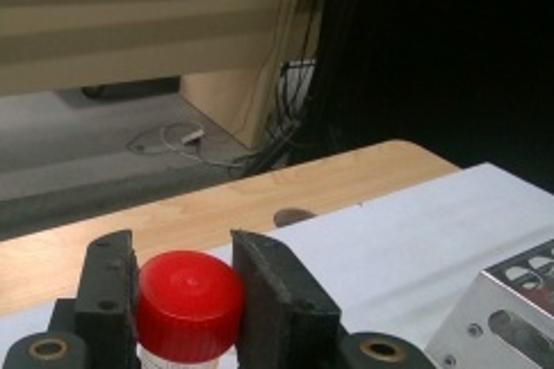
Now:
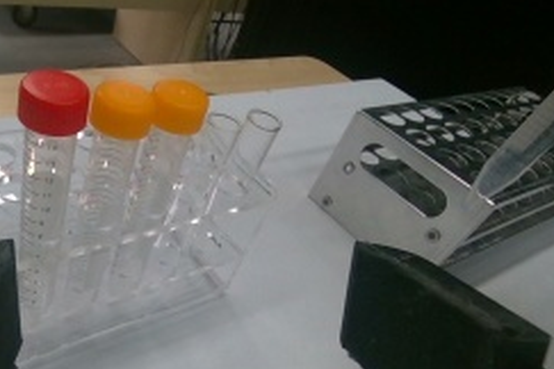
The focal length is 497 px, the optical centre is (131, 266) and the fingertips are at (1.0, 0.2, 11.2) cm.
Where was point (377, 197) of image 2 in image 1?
[517, 368]
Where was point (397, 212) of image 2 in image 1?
out of view
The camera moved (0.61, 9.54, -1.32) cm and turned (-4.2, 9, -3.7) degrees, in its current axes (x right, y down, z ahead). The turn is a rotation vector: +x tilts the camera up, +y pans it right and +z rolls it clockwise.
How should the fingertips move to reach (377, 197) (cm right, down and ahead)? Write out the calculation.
Same point in image 1: (517, 368)
Lens distortion: small
Corrected for the turn = (517, 368) rotated by (4.2, -9, 3.7) degrees = (396, 342)
Disparity in y = 342 - 197 = 145 px
Pixels from centre = 342 - 266 = 76 px
Depth = (focal length * move down - pixels from centre * move ahead) / disparity = (497 * 9.54 - 76 * (-1.32)) / 145 = (4741.38 - (-100.32)) / 145 = 4841.7 / 145 = 33.4 cm
Right of the camera = (x - centre x) * depth / focal length = (377 - 131) * 33.4 / 497 = 16.5 cm
Down from the camera = (y - centre y) * depth / focal length = (197 - 266) * 33.4 / 497 = -4.6 cm
Offset = (right, down, depth) - fingertips = (16.5, -4.6, 33.4) - (1.0, 0.2, 11.2) = (15.5, -4.8, 22.2) cm
If I closed now, would that point be between the fingertips? no
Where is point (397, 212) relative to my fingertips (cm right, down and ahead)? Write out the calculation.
Same point in image 1: out of view, so can't triangulate
Depth by eye ~ 31.7 cm
Right of the camera = (x - centre x) * depth / focal length = (397 - 131) * 31.7 / 497 = 17.0 cm
Down from the camera = (y - centre y) * depth / focal length = (212 - 266) * 31.7 / 497 = -3.4 cm
Offset = (right, down, depth) - fingertips = (17.0, -3.4, 31.7) - (1.0, 0.2, 11.2) = (16.0, -3.6, 20.5) cm
If I closed now, would that point be between the fingertips? no
